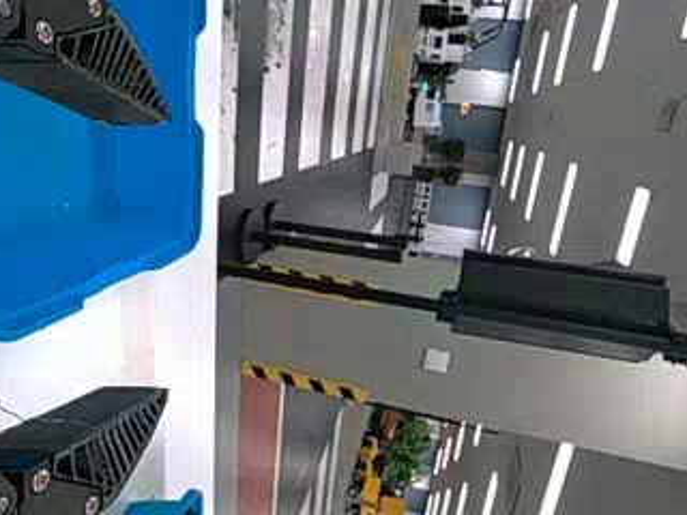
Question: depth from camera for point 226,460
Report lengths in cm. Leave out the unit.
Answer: 288.8

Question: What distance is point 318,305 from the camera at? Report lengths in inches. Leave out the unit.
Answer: 104.8

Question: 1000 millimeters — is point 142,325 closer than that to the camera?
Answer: Yes.

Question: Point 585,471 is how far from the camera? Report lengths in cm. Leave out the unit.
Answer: 406.0

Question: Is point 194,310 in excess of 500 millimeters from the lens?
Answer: Yes.

